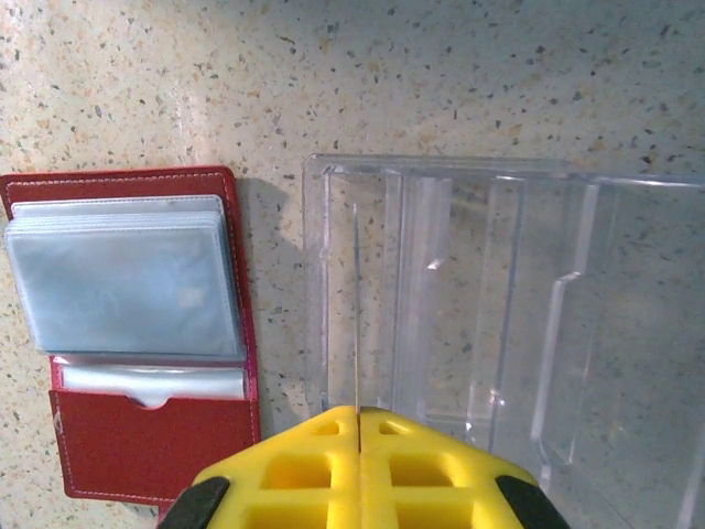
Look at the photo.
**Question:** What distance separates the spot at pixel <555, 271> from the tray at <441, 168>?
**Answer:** 57 millimetres

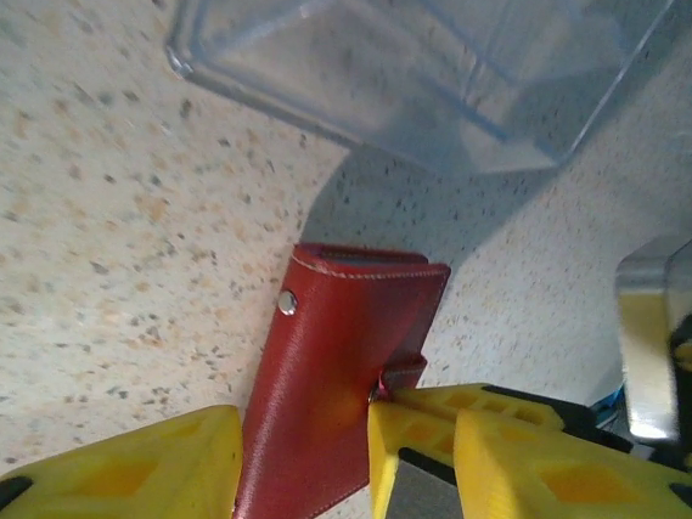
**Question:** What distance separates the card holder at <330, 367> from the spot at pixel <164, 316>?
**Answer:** 53 millimetres

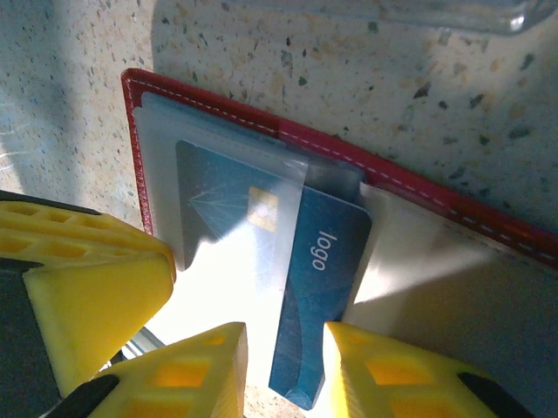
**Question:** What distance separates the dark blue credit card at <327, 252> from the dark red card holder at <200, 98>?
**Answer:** 52 millimetres

